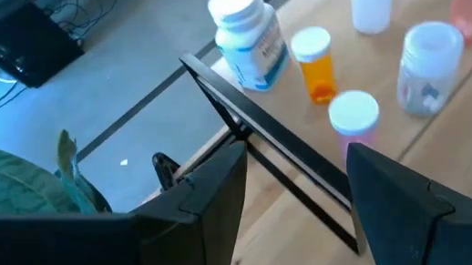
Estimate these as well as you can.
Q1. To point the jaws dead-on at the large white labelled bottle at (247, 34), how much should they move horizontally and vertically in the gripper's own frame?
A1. 0.031 m to the left, then 0.031 m up

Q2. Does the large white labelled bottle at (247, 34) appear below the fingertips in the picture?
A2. no

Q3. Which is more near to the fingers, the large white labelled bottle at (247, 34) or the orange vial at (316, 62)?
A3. orange vial

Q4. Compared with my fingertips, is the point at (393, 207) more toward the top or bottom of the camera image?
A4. bottom

